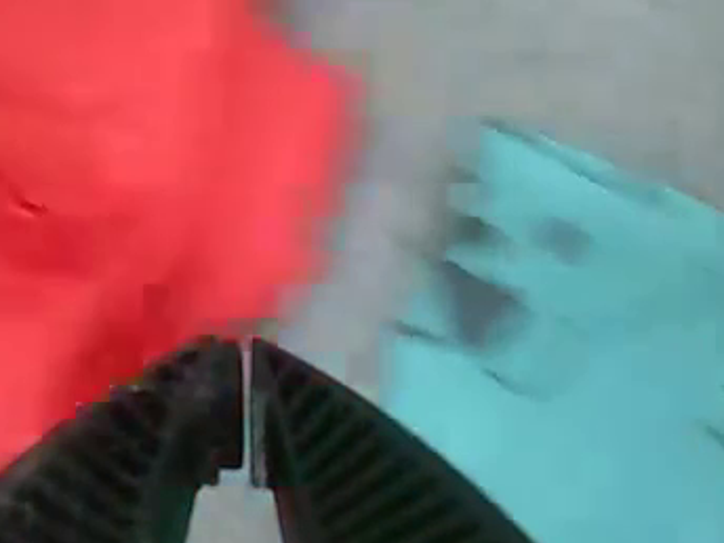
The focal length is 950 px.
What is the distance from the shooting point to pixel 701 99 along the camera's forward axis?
273mm

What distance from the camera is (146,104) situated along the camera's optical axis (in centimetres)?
22.1

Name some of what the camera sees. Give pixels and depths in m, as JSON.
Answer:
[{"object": "teal shirt", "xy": [651, 438], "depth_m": 0.270}]

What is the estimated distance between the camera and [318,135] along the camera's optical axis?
0.780 ft

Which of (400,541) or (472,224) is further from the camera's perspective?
(472,224)

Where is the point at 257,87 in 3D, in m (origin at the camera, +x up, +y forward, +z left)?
(0.045, 0.231, 0.025)

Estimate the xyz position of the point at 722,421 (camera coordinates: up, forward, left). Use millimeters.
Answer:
(-41, 273, -99)

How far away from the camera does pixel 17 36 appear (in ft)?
0.697

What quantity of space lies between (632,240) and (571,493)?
7.1 centimetres

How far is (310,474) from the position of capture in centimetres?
10.7

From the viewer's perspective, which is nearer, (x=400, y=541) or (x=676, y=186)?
(x=400, y=541)

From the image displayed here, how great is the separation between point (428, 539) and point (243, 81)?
0.156m

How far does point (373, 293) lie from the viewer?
254 millimetres

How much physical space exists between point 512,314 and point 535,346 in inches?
0.46

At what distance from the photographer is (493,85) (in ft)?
0.832

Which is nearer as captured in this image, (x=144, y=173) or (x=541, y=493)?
(x=144, y=173)

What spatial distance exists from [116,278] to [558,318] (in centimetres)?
11.5

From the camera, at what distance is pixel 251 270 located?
23.8 centimetres
